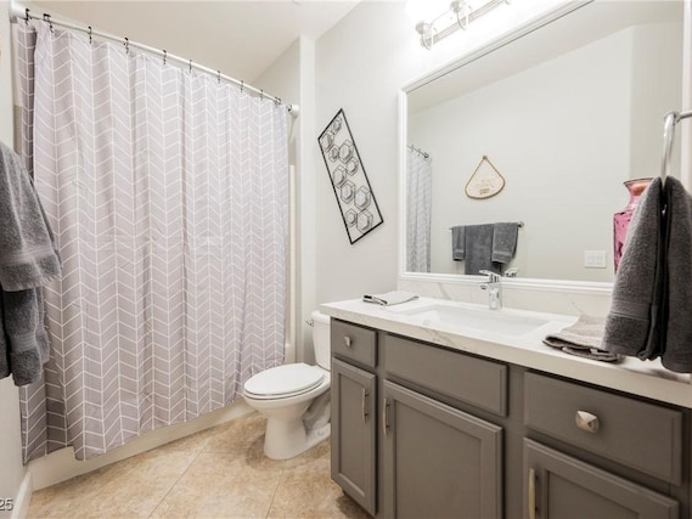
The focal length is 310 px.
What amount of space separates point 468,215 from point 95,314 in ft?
5.98

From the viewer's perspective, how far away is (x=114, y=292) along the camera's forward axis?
146 cm

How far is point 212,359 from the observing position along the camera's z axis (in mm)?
1785

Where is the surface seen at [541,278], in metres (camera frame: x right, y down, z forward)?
(0.74, 0.07, 1.21)

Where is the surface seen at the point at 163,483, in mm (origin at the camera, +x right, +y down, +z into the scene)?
(-885, 1080, 1437)

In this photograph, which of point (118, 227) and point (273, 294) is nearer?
point (118, 227)

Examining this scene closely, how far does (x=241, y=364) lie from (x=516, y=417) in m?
1.62

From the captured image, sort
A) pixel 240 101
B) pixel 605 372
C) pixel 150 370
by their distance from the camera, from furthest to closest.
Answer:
1. pixel 240 101
2. pixel 150 370
3. pixel 605 372

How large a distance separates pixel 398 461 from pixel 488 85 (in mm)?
1539

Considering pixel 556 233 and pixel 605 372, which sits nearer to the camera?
pixel 605 372

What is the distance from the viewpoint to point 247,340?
1.96 m

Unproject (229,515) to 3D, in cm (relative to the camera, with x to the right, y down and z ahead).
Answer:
(-50, 108, 126)

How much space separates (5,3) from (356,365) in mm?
2037

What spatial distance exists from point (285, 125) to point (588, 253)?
1872mm

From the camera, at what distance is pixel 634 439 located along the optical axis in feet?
2.05

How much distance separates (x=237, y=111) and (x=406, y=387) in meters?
1.83

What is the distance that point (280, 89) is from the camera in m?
2.35

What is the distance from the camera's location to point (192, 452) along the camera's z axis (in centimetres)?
167

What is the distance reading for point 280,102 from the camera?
2102 mm

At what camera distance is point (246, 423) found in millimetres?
1976

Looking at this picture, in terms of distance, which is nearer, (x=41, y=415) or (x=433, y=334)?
(x=433, y=334)

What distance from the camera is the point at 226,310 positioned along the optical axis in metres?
1.85

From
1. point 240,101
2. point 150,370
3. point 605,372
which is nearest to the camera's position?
point 605,372
